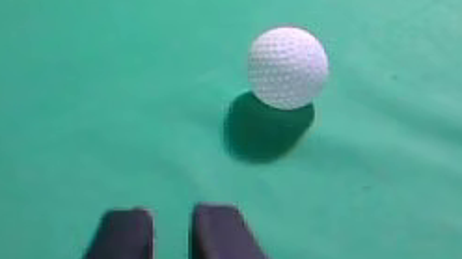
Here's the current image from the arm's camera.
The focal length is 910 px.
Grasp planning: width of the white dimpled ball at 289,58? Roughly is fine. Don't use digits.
four centimetres
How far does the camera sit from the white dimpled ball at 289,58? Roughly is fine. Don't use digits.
forty-three centimetres
